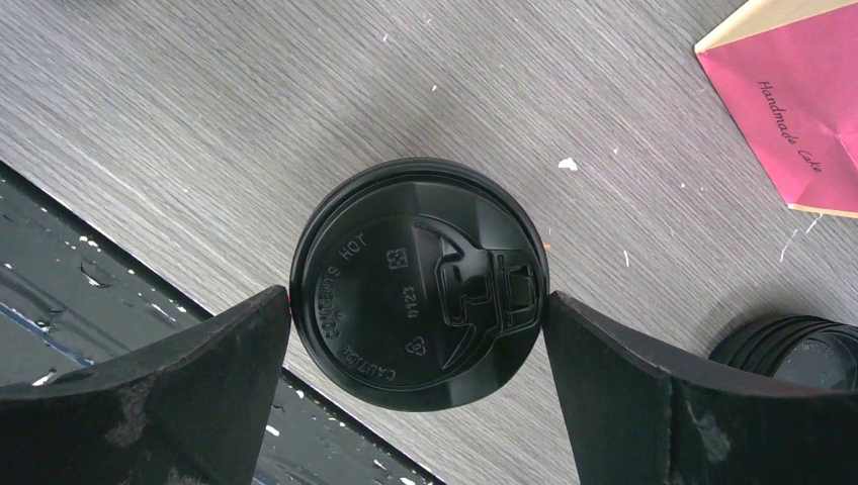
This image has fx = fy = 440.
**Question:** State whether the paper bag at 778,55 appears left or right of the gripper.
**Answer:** Right

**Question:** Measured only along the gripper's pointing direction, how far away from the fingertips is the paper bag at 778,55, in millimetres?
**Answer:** 101 mm

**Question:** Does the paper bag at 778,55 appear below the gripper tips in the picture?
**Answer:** No

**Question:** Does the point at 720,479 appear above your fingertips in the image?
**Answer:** No

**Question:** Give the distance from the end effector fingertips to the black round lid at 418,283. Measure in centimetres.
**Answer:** 1.5 cm

